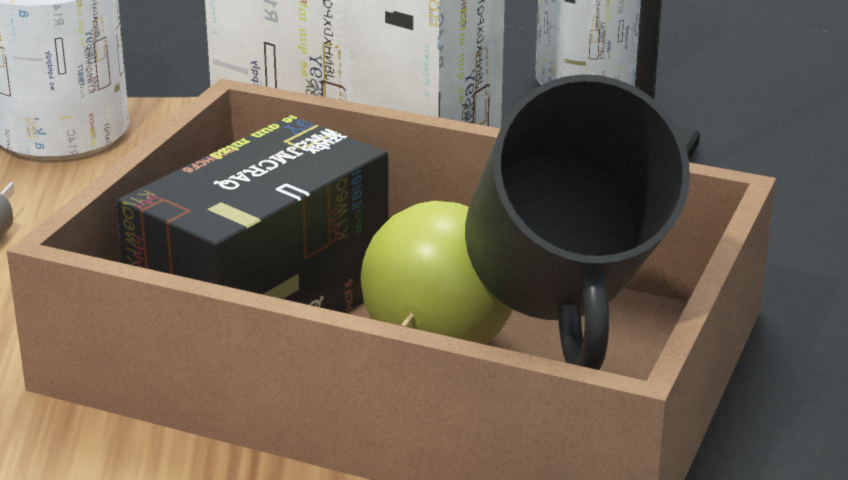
Question: Give the depth of the spot at x=772, y=265 relative to the camera.
(1) 89.5 cm
(2) 225.8 cm
(3) 142.2 cm
Answer: 1

Question: Please report the distance between the lens and the spot at x=586, y=406.
(1) 145.1 cm
(2) 312.6 cm
(3) 67.4 cm
Answer: 3

Question: Please tell me whether the box seen at x=266, y=216 or the spot at x=632, y=21 is farther from the camera.
(1) the spot at x=632, y=21
(2) the box seen at x=266, y=216
Answer: 1

